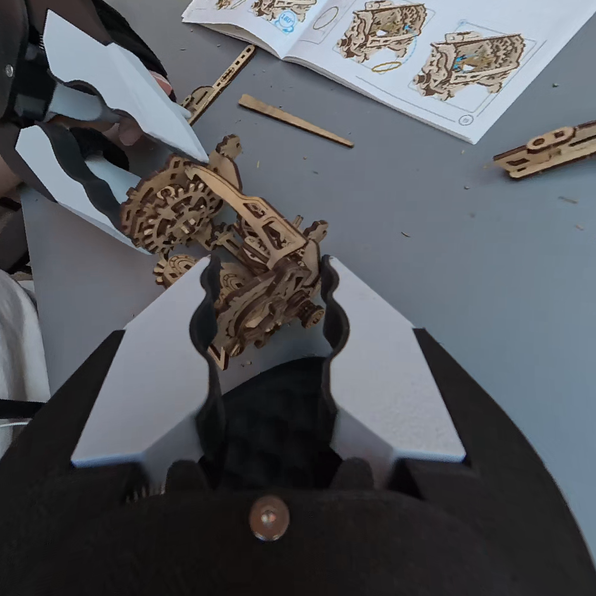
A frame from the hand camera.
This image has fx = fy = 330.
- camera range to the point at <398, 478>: 66 mm
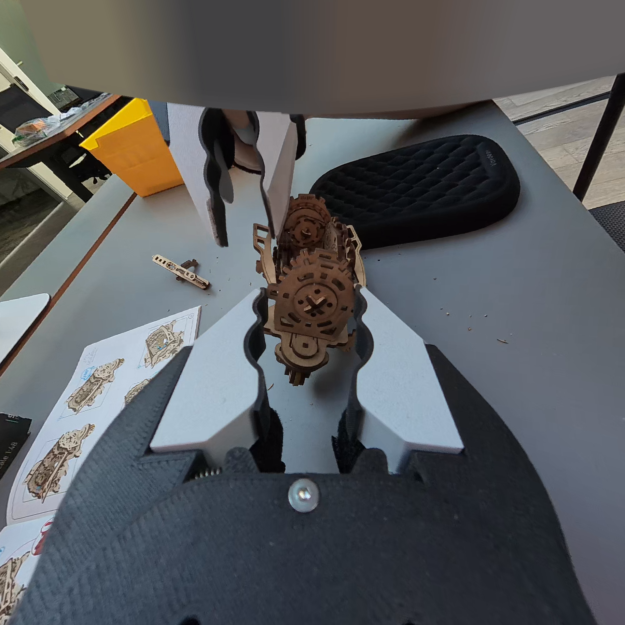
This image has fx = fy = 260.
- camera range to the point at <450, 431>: 65 mm
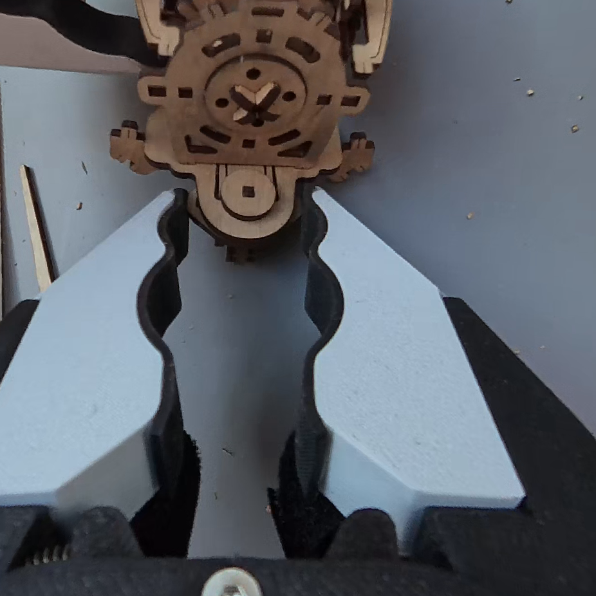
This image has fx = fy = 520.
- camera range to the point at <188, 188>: 171 mm
